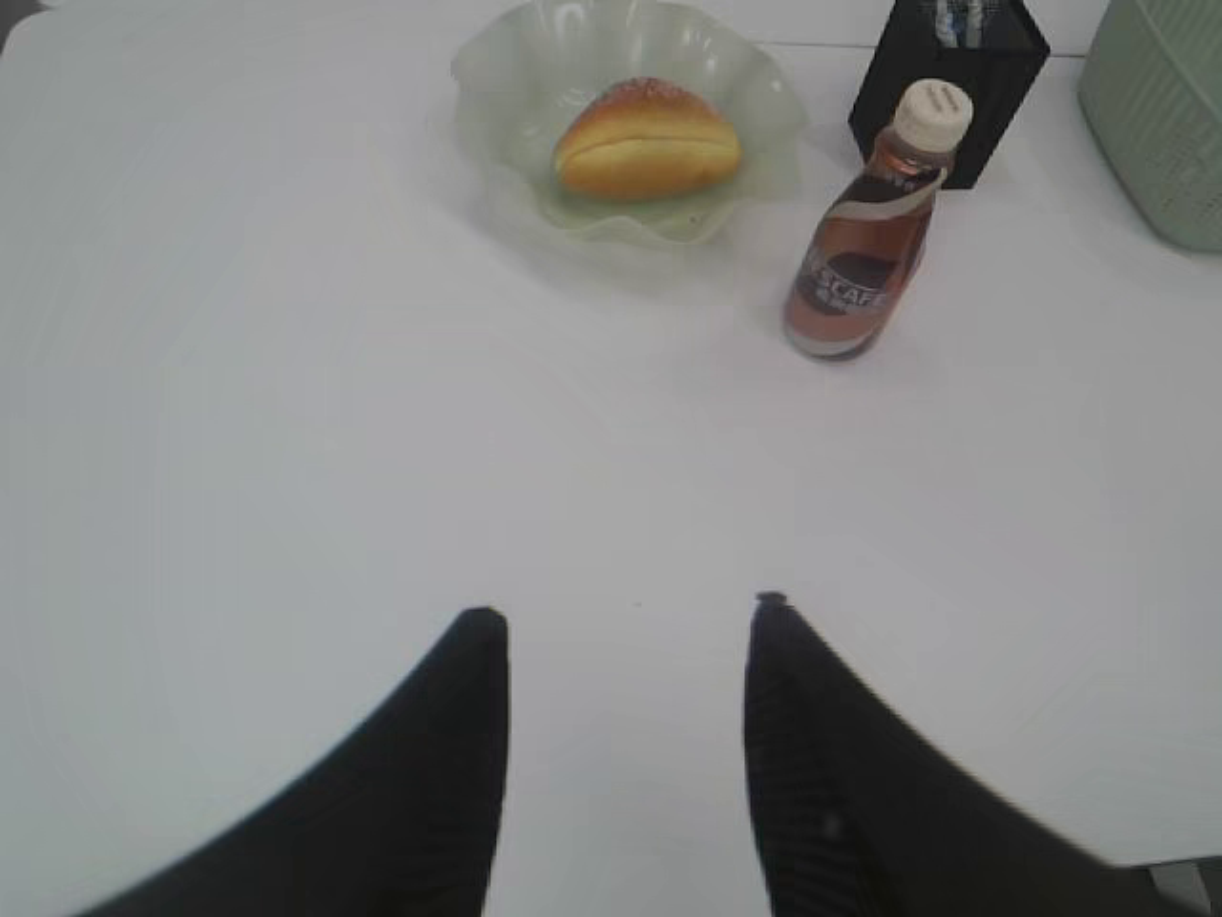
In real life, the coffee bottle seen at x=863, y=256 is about 0.16 meters long.
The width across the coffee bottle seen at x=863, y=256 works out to 0.05 meters.
